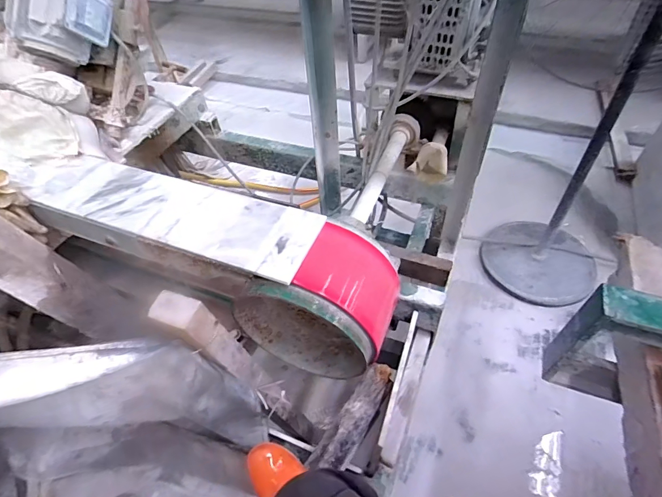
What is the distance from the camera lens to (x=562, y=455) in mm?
1093

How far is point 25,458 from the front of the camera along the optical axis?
1110mm

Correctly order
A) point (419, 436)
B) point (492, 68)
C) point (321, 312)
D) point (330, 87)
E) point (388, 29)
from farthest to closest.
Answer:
point (419, 436) > point (388, 29) > point (330, 87) > point (492, 68) > point (321, 312)

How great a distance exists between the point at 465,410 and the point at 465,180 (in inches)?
29.56

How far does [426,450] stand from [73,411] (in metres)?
0.899

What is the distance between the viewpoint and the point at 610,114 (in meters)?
1.069

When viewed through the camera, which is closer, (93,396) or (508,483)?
(93,396)

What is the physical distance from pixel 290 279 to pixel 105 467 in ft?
3.403

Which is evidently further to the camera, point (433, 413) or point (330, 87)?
point (433, 413)

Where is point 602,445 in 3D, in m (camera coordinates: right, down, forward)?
(0.747, 0.539, 1.059)

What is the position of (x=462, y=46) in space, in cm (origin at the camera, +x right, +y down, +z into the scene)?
(31.2, -47.8, 91.2)

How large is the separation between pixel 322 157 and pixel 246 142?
1.331ft

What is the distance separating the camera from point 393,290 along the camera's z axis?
702 millimetres

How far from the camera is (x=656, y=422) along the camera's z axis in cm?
54.1

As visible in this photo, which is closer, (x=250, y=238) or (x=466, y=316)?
(x=250, y=238)

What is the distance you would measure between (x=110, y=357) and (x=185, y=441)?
0.505 m

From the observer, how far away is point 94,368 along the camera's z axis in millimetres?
629

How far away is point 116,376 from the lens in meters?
0.737

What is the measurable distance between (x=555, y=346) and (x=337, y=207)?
0.663 m

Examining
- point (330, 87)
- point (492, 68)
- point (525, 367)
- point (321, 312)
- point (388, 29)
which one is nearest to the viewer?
point (321, 312)

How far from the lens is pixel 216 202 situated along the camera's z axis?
2.338 feet

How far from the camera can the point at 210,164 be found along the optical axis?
6.655 feet

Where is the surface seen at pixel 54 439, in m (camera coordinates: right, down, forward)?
(-0.763, 0.529, 1.064)
